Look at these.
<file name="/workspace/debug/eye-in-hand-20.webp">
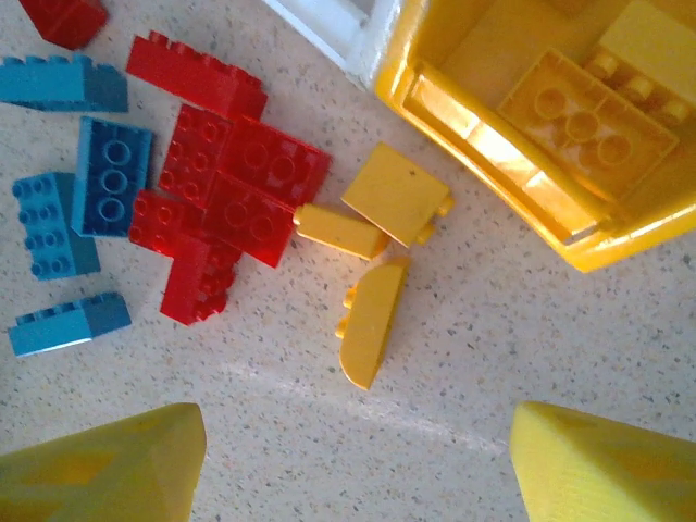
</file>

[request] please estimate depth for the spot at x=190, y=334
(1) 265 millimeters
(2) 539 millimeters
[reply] 1
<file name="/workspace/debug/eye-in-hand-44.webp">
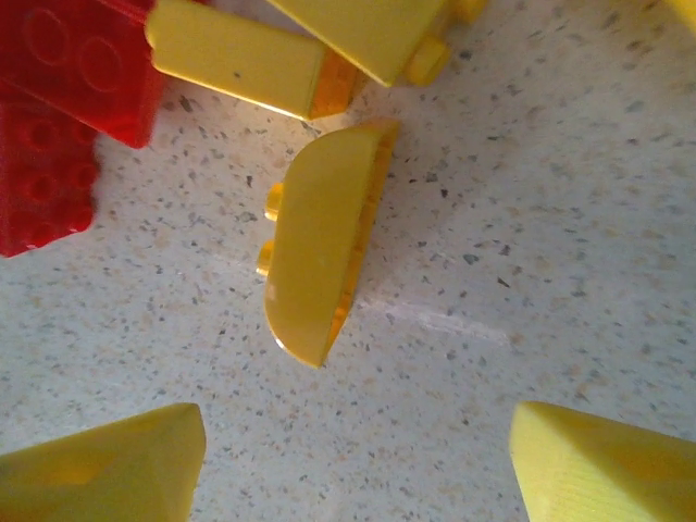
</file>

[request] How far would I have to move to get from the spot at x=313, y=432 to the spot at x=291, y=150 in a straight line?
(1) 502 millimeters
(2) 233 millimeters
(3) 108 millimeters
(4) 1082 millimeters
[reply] 3
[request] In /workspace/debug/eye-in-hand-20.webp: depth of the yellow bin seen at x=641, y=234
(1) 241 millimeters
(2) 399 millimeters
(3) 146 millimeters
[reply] 3
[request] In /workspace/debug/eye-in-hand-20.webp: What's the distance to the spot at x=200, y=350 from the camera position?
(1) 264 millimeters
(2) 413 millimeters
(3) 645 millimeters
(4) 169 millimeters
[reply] 1
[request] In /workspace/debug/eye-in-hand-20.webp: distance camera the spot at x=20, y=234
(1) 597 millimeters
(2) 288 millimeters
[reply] 2
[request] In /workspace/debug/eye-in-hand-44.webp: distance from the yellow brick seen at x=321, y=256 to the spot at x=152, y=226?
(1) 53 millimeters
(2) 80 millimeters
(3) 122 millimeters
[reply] 2
